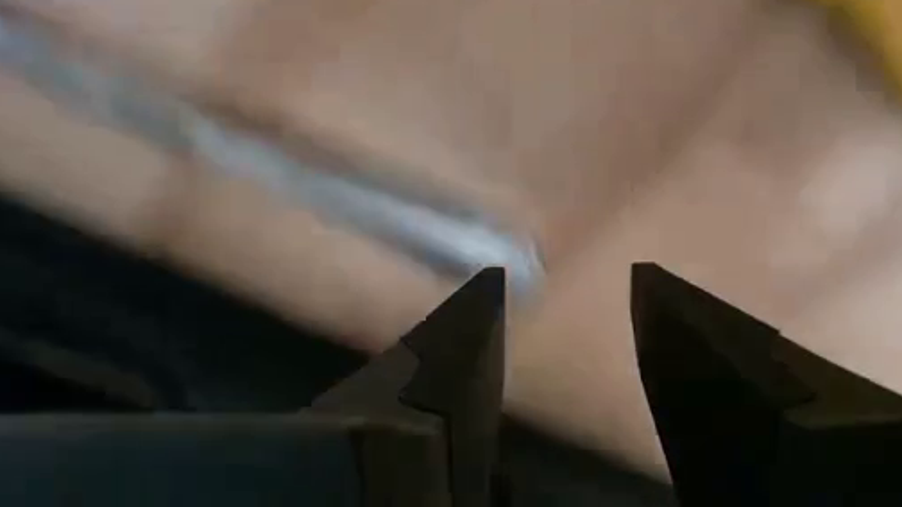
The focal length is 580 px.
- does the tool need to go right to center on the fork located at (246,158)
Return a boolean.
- False
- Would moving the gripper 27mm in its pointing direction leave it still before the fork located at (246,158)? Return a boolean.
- False
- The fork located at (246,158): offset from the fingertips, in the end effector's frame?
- Left: 63mm, up: 22mm, forward: 12mm
